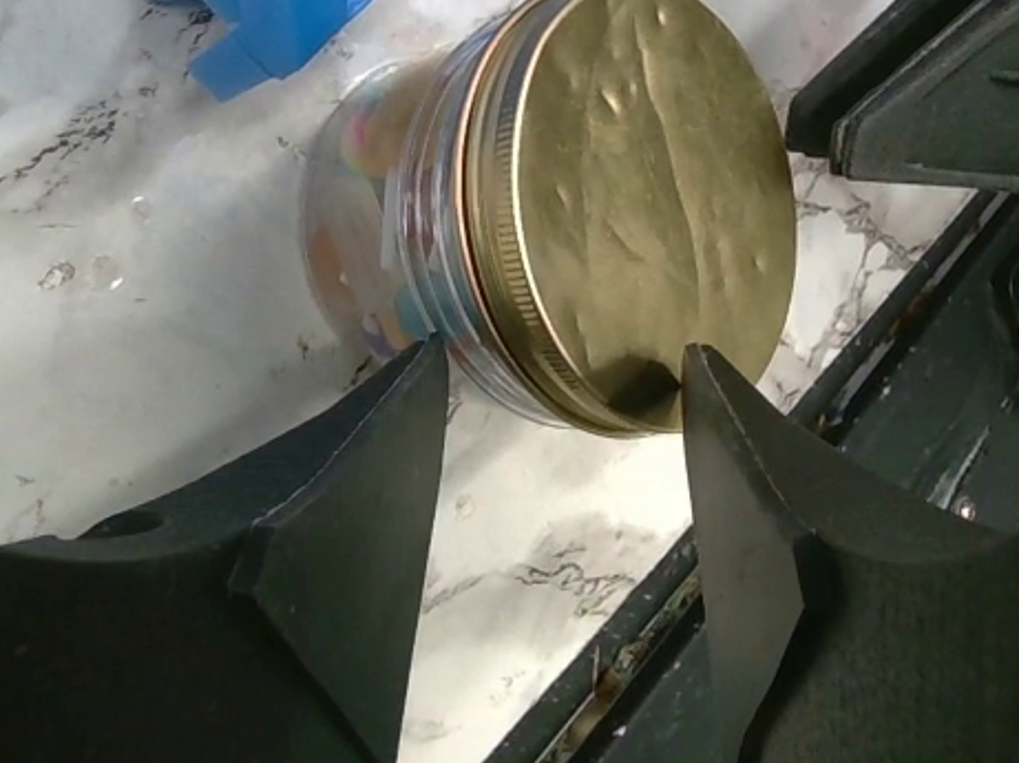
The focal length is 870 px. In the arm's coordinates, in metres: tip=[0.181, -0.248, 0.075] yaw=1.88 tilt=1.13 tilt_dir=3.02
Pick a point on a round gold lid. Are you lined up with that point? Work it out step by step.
Round gold lid: at (626, 197)
Going straight down, the gripper lands at: (562, 364)
Offset right in the image ≈ 0.005 m
Offset up in the image ≈ 0.028 m
Image right, in the arm's axes = (cos(yaw), sin(yaw)) = (cos(1.88), sin(1.88)) = (-0.304, 0.953)
Image up, in the arm's axes = (-sin(yaw), cos(yaw)) = (-0.953, -0.304)
Move = offset right · image right + offset up · image up = 0.005 · (-0.304, 0.953) + 0.028 · (-0.953, -0.304) = (-0.028, -0.004) m
Target = tip + move = (0.181, -0.248) + (-0.028, -0.004) = (0.153, -0.252) m
Length of the move = √((-0.028)² + (-0.004)²) = 0.028 m
Lined up (within 0.02 m)? 0.028 ≥ 0.02, so no
